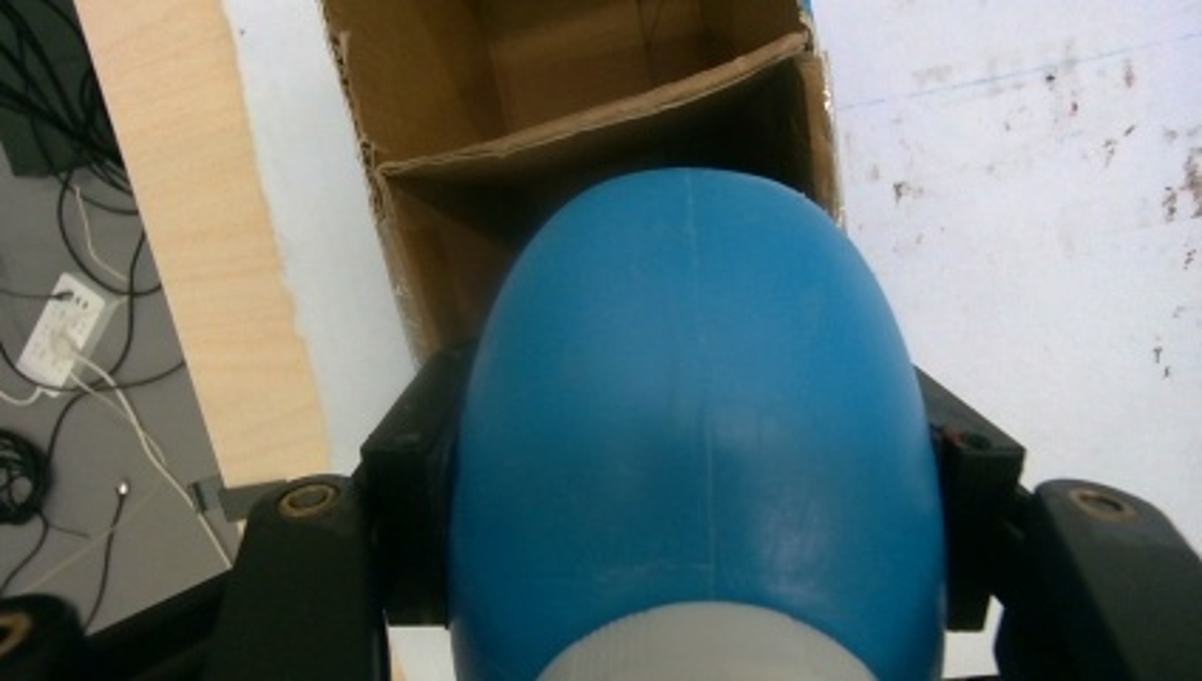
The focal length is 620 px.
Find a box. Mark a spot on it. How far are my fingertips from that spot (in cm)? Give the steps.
Where the fingertips would meet: at (653, 382), depth ≈ 11.4 cm
Box: at (523, 97), depth ≈ 28.6 cm
Forward = object depth - fingertip depth = 28.6 - 11.4 = 17.2 cm
Right of the fingertips ≈ -4.6 cm
Down from the fingertips ≈ -12.1 cm
Total distance = sqrt(forward^2 + right^2 + down^2) = sqrt(17.2^2 + (-4.6)^2 + (-12.1)^2) = 21.5 cm
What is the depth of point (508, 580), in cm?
6.6
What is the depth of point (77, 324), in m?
1.059
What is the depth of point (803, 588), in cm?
6.1
